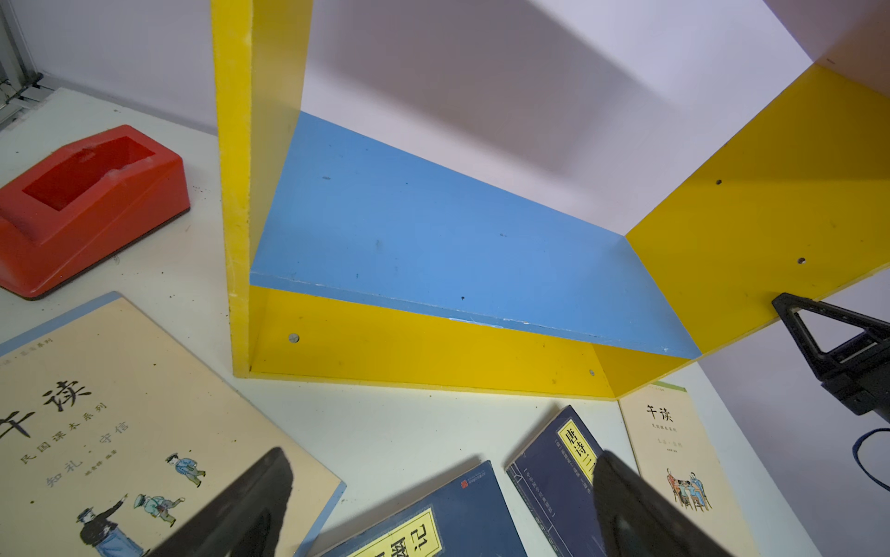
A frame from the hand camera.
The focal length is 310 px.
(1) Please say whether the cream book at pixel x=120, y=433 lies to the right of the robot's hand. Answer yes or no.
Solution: No.
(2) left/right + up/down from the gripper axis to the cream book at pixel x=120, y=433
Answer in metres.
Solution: Move the gripper 0.236 m left and 0.106 m down.
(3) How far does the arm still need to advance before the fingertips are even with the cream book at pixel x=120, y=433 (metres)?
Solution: 0.096 m or so.
